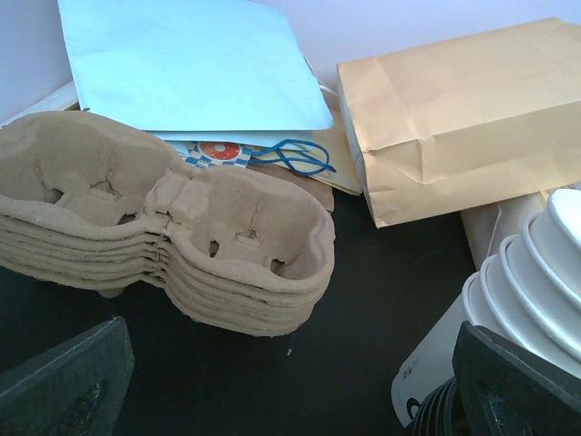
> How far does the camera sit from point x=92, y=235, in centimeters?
18.0 cm.
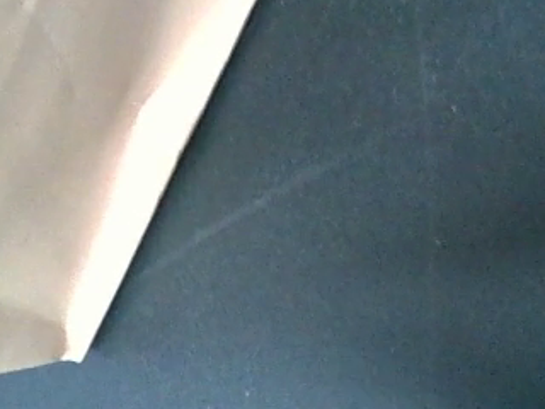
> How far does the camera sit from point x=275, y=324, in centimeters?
14.1 cm.
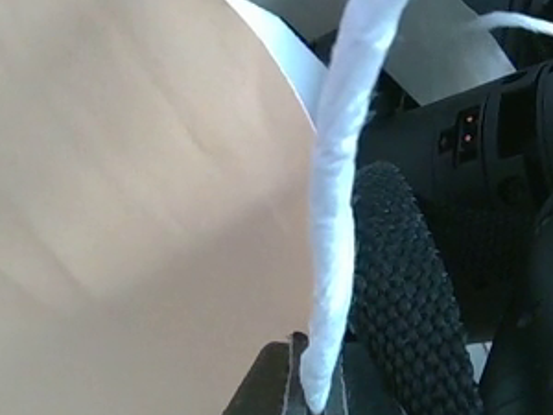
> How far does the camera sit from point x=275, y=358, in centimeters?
8.6 cm.
